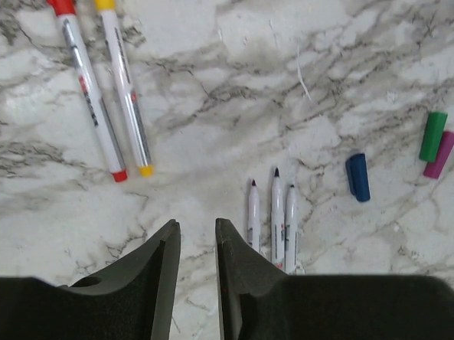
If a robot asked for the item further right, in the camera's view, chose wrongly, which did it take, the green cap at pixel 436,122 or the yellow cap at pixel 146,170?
the yellow cap

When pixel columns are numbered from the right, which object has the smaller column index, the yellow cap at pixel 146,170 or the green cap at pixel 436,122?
the green cap

